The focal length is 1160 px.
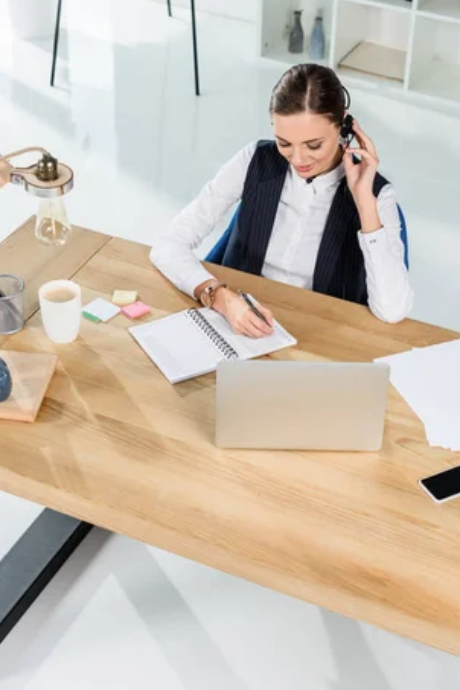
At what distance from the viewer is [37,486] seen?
2.10 metres

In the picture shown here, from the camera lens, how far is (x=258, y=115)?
5.17 m

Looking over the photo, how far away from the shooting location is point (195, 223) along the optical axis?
9.29ft

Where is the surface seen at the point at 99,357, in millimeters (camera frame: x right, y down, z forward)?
(-275, 26, 2443)

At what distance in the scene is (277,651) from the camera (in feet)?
9.22

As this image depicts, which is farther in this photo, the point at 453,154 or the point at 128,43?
the point at 128,43

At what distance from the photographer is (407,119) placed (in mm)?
5143

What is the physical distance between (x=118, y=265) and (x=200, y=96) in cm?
274

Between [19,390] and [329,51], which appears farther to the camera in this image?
[329,51]

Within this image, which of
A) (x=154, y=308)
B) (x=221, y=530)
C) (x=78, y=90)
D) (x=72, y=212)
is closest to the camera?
(x=221, y=530)

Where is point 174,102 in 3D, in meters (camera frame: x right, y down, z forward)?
(-0.25, -1.10, 5.25)

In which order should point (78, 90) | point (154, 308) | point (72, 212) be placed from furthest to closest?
1. point (78, 90)
2. point (72, 212)
3. point (154, 308)

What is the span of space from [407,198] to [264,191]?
1.89 metres

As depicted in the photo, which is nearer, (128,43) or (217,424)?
(217,424)

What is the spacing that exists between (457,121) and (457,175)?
473 millimetres

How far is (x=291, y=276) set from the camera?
115 inches

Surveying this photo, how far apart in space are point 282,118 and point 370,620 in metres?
1.20

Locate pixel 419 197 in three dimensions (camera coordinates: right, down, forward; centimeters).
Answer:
(76, -59, 463)

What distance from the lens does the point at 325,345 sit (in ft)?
8.21

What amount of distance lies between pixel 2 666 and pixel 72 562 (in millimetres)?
357

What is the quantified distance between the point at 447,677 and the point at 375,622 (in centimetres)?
94

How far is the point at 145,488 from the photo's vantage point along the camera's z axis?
2107 millimetres

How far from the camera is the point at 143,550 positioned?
3.06 meters
